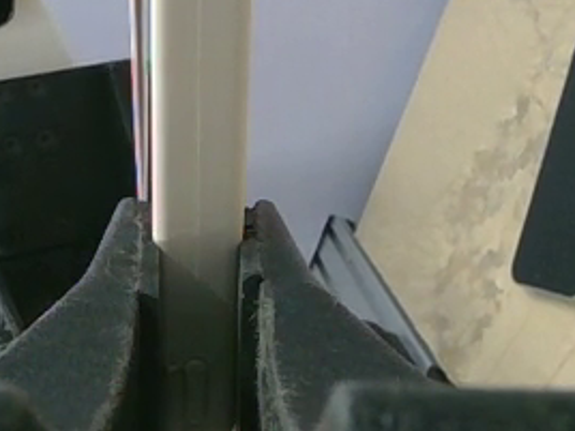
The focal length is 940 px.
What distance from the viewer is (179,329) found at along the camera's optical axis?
94mm

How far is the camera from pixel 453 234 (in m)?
0.632

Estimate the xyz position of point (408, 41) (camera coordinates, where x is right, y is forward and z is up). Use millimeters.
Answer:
(100, 782, 147)

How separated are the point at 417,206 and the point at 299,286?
594 mm

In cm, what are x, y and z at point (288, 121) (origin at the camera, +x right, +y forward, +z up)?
(-0.1, 79.3, 8.1)

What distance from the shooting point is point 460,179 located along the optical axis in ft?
2.109

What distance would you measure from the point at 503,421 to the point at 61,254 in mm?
224

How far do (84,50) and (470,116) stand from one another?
312 mm

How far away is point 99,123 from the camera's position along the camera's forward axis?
0.256m

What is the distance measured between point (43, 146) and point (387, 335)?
0.438 metres

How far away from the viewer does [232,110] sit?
0.110 m

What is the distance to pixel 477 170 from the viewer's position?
0.620m

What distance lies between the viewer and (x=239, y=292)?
0.352 feet

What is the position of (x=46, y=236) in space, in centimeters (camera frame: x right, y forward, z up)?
(-6.5, 24.8, -0.6)

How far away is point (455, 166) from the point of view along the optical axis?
653mm

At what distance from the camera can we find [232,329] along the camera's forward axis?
94mm
